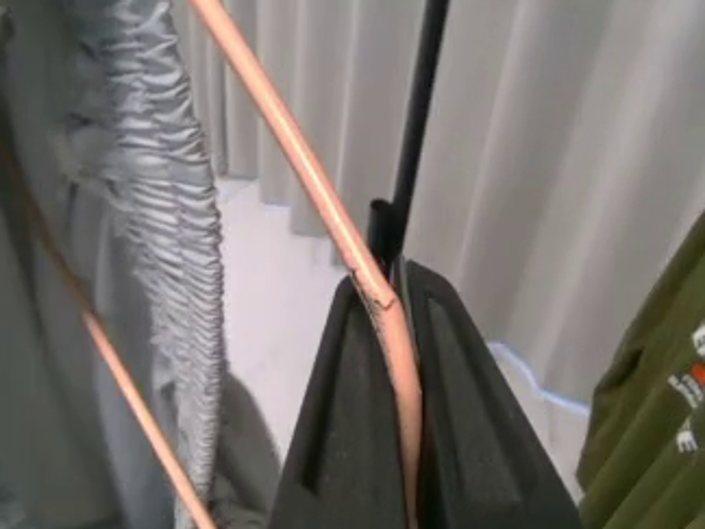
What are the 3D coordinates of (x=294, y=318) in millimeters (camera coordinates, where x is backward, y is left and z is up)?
(-1714, 141, -133)

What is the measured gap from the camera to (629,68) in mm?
1157

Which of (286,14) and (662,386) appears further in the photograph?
(286,14)

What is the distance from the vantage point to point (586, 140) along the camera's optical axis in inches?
50.76

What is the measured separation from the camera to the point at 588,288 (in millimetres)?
1386

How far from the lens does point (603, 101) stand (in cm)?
122.6

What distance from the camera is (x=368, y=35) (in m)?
1.523

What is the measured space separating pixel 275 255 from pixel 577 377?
842mm

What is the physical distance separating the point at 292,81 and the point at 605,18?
0.817 meters

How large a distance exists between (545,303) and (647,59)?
0.558 m

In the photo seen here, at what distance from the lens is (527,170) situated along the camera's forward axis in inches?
55.03

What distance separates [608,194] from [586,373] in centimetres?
40.6

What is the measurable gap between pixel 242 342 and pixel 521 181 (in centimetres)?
71.3

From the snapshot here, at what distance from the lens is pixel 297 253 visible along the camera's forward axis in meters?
1.921

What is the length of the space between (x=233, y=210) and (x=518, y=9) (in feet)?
3.425

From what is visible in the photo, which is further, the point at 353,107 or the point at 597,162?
the point at 353,107

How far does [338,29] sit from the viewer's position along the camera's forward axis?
62.25 inches

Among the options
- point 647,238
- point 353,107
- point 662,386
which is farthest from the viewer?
point 353,107

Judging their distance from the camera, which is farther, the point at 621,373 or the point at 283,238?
the point at 283,238

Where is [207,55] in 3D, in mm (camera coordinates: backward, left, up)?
(-1937, 397, 572)

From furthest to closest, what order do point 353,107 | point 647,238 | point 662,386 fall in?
point 353,107 → point 647,238 → point 662,386

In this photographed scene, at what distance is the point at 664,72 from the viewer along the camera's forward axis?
3.659 feet

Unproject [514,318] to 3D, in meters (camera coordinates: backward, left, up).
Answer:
(-1.607, -0.369, -0.124)
